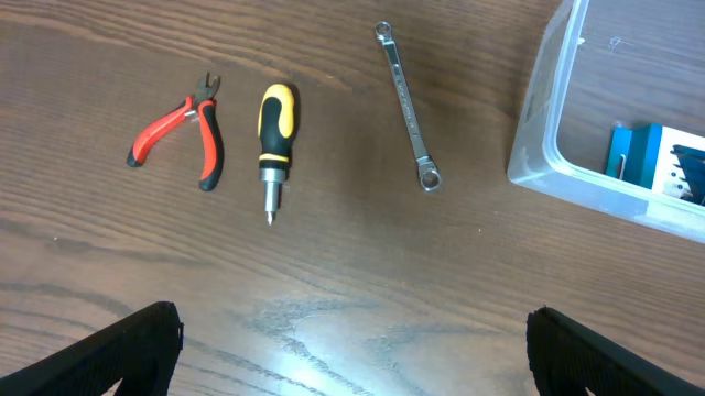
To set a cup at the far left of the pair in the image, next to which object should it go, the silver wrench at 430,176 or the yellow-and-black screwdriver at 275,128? The yellow-and-black screwdriver
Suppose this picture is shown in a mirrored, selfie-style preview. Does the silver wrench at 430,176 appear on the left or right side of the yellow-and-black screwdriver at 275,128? Left
